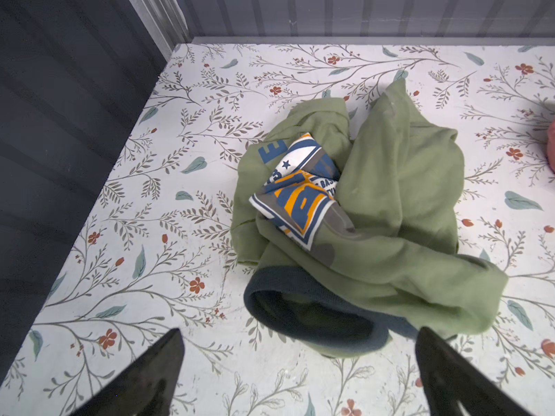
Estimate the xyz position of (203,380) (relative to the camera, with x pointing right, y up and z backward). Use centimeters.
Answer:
(-6.1, -13.5, -20.2)

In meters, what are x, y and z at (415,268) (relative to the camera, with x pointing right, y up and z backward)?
(0.078, -0.032, -0.125)

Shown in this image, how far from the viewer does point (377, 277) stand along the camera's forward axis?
0.430ft

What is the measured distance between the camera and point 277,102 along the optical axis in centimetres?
30.7

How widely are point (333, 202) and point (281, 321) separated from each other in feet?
0.314

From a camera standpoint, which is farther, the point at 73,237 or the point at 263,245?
the point at 73,237

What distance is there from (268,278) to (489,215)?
0.216 m

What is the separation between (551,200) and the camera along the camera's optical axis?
0.651 feet

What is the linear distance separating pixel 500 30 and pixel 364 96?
234mm

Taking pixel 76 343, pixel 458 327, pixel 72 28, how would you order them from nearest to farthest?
pixel 458 327 → pixel 76 343 → pixel 72 28

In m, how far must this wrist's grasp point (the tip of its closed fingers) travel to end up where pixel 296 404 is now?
0.128

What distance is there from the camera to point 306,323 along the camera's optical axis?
0.183 m

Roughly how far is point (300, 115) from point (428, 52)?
0.223 m

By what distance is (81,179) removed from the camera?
1.045 ft

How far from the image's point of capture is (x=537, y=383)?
155 mm

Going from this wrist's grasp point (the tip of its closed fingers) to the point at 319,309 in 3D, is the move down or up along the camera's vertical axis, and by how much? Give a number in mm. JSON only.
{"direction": "down", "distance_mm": 26}

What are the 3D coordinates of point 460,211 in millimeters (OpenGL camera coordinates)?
(179, -4, -212)

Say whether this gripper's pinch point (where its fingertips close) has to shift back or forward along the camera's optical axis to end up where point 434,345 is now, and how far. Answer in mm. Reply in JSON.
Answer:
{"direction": "back", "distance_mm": 17}

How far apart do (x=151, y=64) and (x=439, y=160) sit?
1.453 feet

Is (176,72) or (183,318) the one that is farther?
(176,72)

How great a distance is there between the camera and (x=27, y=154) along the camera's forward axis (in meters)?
0.266

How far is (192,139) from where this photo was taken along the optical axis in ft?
1.006

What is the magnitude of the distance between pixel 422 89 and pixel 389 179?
0.605 feet

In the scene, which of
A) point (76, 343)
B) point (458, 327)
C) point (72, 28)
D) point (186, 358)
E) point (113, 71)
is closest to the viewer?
point (458, 327)

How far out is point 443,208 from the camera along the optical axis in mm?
170

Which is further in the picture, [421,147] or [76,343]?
[76,343]

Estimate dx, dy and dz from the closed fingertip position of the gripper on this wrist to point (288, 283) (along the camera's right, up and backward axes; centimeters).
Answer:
(0.0, 0.4, -6.3)
